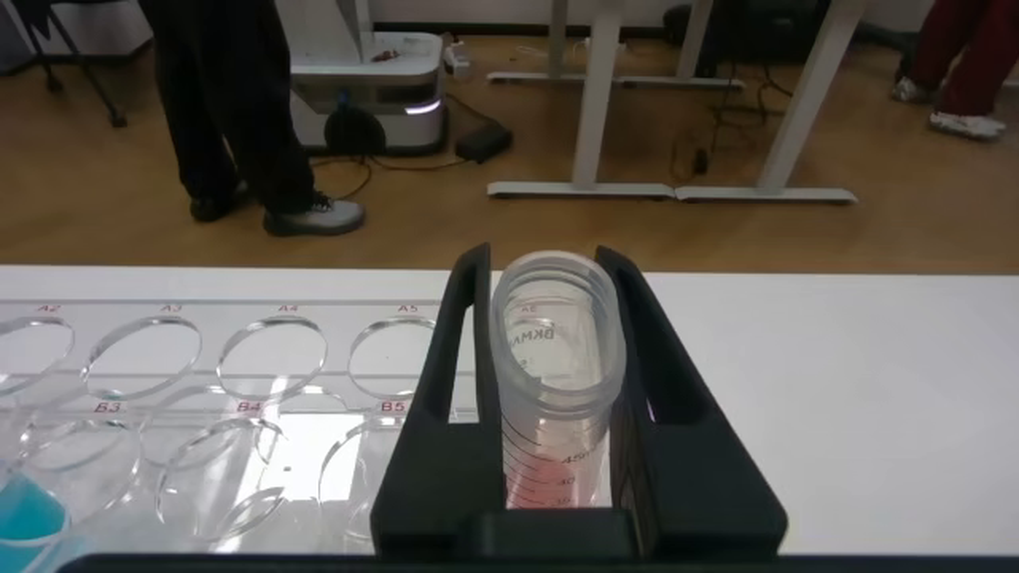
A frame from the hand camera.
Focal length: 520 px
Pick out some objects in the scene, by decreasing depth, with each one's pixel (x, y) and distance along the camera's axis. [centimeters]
1. gray sneaker: [906, 91]; 228.8 cm
2. white metal table leg: [556, 46]; 222.1 cm
3. white metal table leg: [696, 34]; 221.4 cm
4. gray sneaker: [975, 128]; 201.5 cm
5. black power adapter: [701, 161]; 175.7 cm
6. black power adapter: [484, 144]; 175.5 cm
7. white mobile robot base: [338, 59]; 163.5 cm
8. gray sneaker: [327, 215]; 141.9 cm
9. white metal table leg: [835, 35]; 130.6 cm
10. white metal table leg: [607, 21]; 128.8 cm

